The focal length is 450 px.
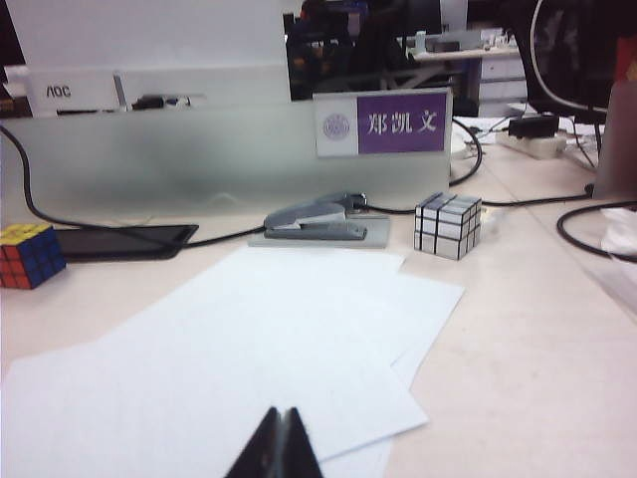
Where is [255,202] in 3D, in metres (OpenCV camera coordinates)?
(-0.106, -0.054, 0.697)

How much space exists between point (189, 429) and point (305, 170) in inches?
16.62

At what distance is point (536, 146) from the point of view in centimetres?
86.3

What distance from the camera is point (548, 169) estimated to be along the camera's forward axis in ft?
2.61

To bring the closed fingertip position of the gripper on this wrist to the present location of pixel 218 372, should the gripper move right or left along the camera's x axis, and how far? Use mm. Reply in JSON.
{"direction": "left", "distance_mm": 77}

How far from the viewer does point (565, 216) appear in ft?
1.96

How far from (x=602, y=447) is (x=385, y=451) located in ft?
0.44

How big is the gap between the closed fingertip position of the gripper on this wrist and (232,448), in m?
0.23

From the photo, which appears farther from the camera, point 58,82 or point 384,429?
point 58,82

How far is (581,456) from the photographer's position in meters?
0.28

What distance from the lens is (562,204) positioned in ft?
2.12

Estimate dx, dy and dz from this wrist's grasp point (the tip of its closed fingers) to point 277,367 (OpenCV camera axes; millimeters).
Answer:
(-30, 69, 275)

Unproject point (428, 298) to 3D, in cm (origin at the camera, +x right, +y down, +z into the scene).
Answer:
(10.3, 6.0, 44.8)

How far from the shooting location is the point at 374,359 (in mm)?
369

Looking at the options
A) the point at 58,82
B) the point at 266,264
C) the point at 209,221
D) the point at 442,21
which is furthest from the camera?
the point at 442,21

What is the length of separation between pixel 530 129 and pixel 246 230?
1.990 ft

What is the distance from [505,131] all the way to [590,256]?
544 millimetres

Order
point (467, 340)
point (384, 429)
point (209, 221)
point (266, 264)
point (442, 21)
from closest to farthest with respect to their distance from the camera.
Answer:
point (384, 429) → point (467, 340) → point (266, 264) → point (209, 221) → point (442, 21)

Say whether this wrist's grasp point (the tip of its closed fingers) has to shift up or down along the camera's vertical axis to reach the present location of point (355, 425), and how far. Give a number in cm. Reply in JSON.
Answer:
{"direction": "down", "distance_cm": 9.1}

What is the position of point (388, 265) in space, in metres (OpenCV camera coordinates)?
(0.073, 0.032, 0.516)

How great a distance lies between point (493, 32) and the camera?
354.6 centimetres

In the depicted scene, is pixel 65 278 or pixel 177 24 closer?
pixel 65 278

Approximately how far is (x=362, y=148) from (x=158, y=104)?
38.9 cm

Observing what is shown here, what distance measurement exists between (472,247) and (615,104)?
0.948ft

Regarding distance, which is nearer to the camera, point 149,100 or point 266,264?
point 266,264

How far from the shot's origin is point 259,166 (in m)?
0.67

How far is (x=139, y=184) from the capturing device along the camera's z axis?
705 millimetres
